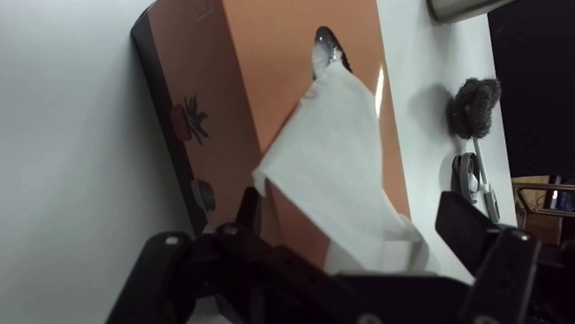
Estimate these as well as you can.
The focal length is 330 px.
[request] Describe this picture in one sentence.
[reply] A black robot gripper is close to an orange tissue box with a white tissue sticking out of its slot, with a few other items near the table's edge.
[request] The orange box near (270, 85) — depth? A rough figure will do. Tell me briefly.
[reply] Approximately 0.16m.
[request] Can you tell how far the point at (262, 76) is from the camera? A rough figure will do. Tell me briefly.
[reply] The depth is 0.16m.
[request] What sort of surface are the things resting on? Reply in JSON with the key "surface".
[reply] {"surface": "plain white tabletop"}
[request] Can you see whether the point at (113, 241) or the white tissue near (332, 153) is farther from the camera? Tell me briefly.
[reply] Looks like the point at (113, 241).
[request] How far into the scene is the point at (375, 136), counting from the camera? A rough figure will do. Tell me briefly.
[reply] 0.18m, roughly.
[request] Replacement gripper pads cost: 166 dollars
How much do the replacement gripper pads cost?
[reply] The replacement gripper pads cost 166 dollars.
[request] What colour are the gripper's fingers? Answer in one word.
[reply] Black
